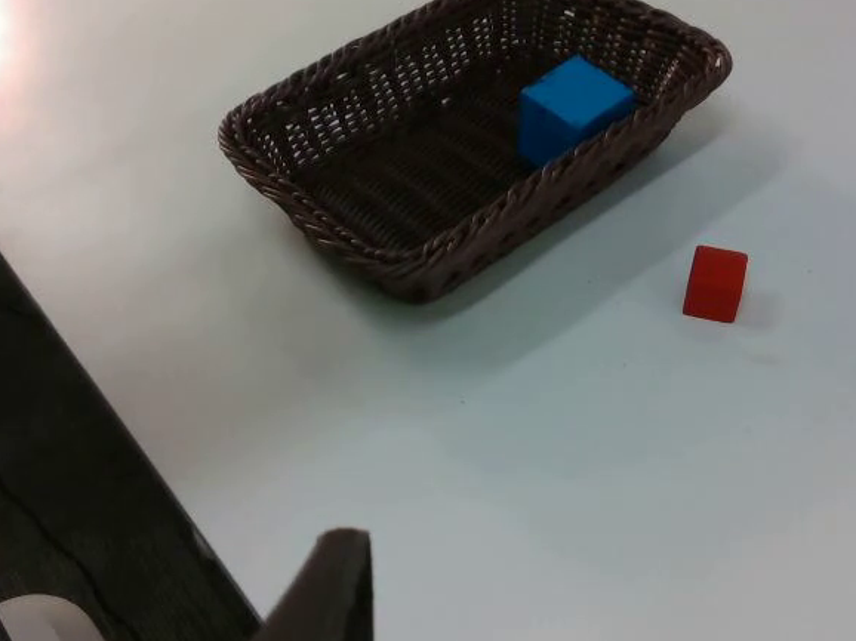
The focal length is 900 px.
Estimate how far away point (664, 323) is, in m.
0.516
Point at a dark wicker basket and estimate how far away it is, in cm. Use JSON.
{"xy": [382, 147], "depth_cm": 62.6}
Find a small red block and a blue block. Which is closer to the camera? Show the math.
Small red block: pixel (717, 273), depth ~ 50.0 cm
Blue block: pixel (576, 99), depth ~ 55.3 cm
Comparison: 50.0 < 55.3
Answer: small red block
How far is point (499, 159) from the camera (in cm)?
60.8
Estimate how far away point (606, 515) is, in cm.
43.8
